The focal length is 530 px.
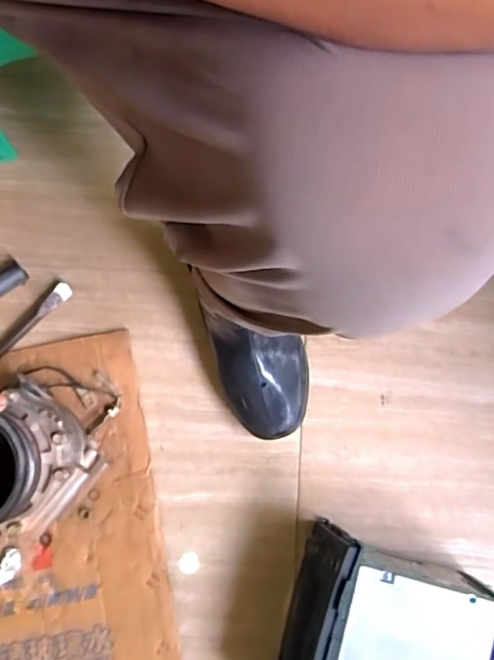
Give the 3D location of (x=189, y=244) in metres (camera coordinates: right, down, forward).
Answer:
(-0.025, -0.038, 0.237)

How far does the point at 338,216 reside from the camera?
0.513ft

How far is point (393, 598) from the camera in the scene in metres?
0.49

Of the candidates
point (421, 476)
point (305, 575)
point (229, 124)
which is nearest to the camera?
point (229, 124)

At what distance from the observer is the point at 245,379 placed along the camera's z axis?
57.5 centimetres

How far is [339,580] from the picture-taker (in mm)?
479

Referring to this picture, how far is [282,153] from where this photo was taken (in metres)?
0.15

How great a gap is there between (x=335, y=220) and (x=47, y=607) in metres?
0.60

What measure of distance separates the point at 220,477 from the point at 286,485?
0.08 m

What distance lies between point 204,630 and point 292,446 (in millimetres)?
229

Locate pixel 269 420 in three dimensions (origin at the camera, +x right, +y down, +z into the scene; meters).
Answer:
(0.025, 0.098, 0.573)

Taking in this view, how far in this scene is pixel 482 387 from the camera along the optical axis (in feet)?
2.05

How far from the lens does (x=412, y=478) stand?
606 mm

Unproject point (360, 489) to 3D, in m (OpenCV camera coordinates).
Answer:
(0.129, 0.182, 0.602)

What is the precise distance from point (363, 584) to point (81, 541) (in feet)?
1.03

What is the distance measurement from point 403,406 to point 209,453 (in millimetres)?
234

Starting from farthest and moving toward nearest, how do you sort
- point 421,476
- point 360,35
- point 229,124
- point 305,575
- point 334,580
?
point 421,476
point 305,575
point 334,580
point 229,124
point 360,35

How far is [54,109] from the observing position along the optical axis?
0.68 meters

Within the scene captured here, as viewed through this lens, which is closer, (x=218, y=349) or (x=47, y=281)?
(x=218, y=349)

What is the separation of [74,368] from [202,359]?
0.486ft

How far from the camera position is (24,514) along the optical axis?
0.49 m

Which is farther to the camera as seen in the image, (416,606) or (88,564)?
(88,564)

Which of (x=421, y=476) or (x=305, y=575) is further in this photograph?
(x=421, y=476)
